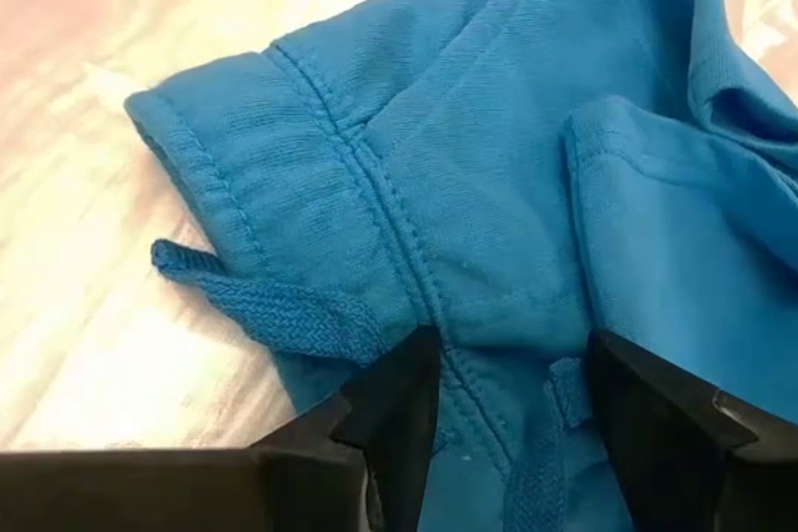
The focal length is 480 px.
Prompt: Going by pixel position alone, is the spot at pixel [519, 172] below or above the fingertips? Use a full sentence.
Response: The spot at pixel [519, 172] appears above the fingertips in the image.

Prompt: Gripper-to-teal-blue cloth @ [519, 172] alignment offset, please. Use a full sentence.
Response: The gripper is lined up with the teal-blue cloth once it moves 0.004 metres right and 0.037 metres up.

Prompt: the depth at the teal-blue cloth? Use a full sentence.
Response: From the look of it, the teal-blue cloth is 0.127 metres from the camera.

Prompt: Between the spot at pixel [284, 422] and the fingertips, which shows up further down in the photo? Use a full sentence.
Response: In the photo, the spot at pixel [284, 422] appears further down.

